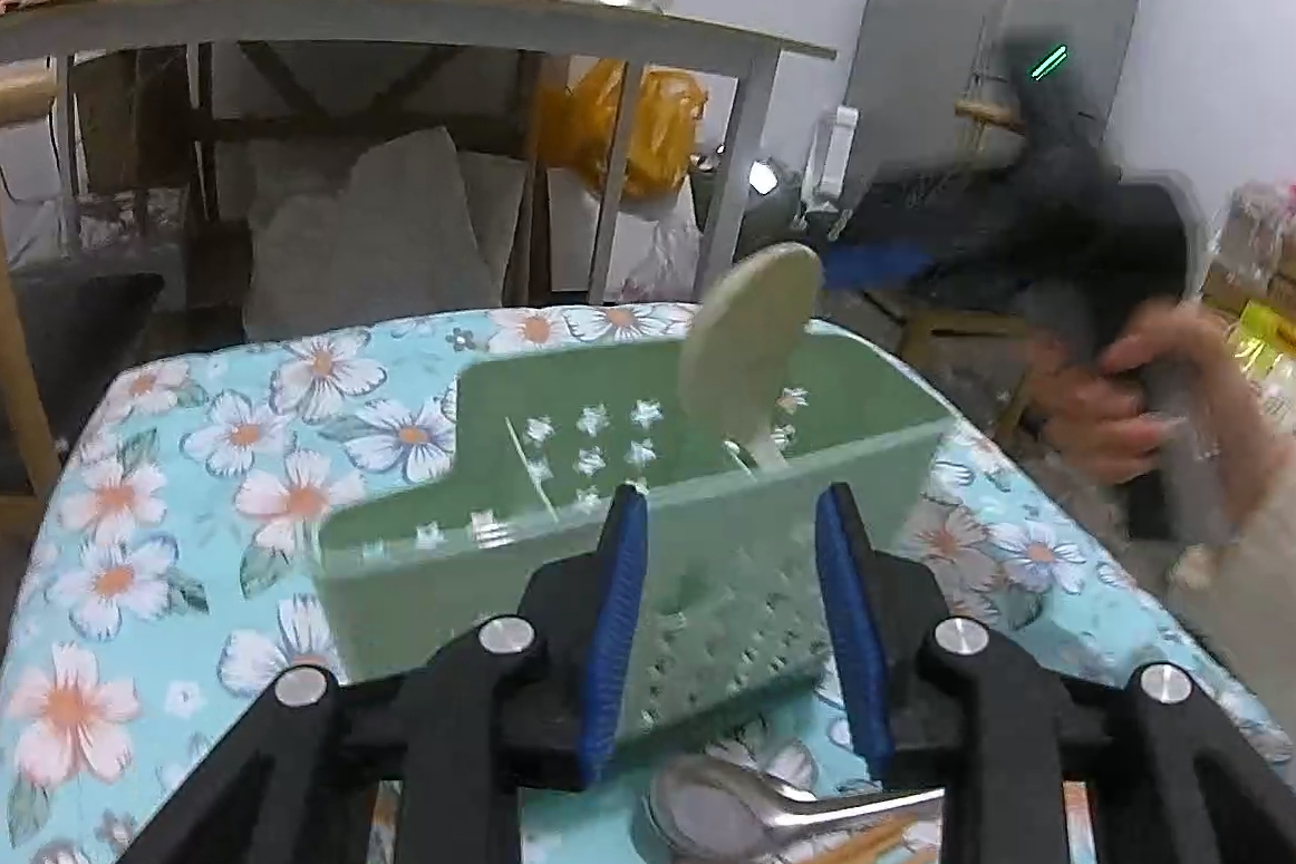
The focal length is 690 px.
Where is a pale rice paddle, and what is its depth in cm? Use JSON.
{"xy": [748, 326], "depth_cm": 20.5}
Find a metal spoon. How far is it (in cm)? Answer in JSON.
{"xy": [753, 811], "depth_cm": 20.3}
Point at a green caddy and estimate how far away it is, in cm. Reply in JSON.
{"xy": [454, 551], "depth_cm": 13.0}
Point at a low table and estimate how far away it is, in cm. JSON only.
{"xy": [165, 487], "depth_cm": 26.0}
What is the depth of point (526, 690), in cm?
7.2
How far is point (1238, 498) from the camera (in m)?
0.21
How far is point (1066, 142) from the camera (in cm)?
22.8
